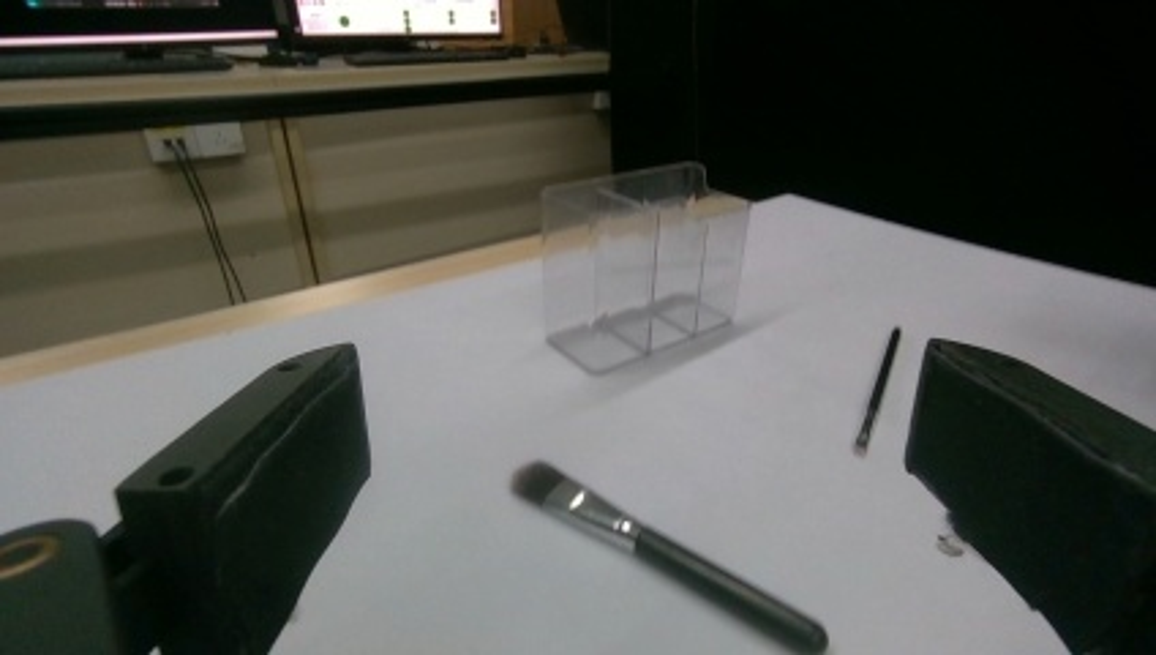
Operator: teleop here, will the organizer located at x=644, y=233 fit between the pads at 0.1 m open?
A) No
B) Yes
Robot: A
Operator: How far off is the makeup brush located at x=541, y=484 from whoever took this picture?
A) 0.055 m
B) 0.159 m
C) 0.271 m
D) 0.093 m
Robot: C
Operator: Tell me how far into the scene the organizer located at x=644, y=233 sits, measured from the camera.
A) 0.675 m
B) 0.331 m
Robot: B
